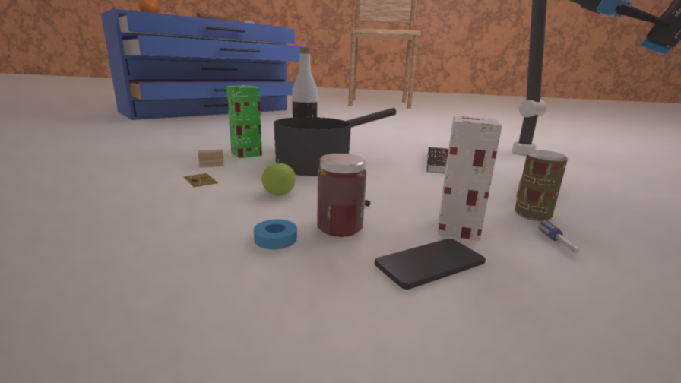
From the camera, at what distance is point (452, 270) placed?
476mm

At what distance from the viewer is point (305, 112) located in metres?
1.05

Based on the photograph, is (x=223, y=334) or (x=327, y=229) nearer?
(x=223, y=334)

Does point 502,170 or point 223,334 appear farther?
point 502,170

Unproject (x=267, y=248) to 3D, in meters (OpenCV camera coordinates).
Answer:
(-0.109, 0.084, 0.526)

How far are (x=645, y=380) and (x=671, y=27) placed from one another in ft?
2.69

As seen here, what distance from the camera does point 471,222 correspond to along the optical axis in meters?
0.57

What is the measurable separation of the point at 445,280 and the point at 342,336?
0.564 feet

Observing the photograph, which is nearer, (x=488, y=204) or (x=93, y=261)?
(x=93, y=261)

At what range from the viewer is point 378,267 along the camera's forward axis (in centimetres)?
48.6

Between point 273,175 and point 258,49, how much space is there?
103.8 cm

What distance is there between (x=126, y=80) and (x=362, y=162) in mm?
1354

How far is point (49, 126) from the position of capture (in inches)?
51.91

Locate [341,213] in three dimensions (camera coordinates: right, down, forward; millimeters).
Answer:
(2, 35, 552)

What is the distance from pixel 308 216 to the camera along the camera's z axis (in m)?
0.64

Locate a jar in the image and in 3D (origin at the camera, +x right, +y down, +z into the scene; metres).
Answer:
(663,33), at (0.715, -0.349, 0.783)

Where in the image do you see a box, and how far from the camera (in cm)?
(245,121), 97.3 cm

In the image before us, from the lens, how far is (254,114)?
98.2 centimetres

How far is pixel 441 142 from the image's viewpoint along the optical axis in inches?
51.53
